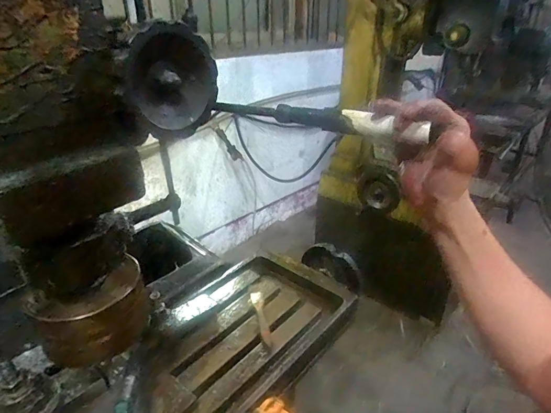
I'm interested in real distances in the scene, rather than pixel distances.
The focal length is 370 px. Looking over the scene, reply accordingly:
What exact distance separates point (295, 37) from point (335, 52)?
27.5 cm

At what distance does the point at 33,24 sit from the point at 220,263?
0.559 meters

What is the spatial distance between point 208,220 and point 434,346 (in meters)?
1.325

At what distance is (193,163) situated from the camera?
1918 mm

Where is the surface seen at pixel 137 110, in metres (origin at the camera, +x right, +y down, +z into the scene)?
(-0.120, -0.083, 0.321)

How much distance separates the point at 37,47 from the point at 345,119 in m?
0.273

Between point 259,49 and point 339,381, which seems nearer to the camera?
point 339,381

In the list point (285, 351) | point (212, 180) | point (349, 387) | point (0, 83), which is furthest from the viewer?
point (212, 180)

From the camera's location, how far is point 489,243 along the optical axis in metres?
0.379

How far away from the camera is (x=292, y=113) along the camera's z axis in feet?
1.364

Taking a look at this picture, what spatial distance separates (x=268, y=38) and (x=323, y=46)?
18.01 inches

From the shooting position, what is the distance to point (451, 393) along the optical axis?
1.443 m

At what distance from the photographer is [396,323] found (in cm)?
169.9

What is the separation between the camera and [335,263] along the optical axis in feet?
2.708

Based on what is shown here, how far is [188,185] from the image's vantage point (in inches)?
77.27

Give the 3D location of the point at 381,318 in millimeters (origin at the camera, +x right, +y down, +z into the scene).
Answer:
(490, 519, 1718)

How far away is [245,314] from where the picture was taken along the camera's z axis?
650mm

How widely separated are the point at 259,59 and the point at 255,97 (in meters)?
0.213

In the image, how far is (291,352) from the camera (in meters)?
0.580

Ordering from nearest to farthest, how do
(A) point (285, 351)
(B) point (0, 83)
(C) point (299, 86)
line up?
1. (B) point (0, 83)
2. (A) point (285, 351)
3. (C) point (299, 86)

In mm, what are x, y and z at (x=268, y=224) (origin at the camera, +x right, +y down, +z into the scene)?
(-49, 126, 2577)

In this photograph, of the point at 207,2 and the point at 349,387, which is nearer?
the point at 349,387
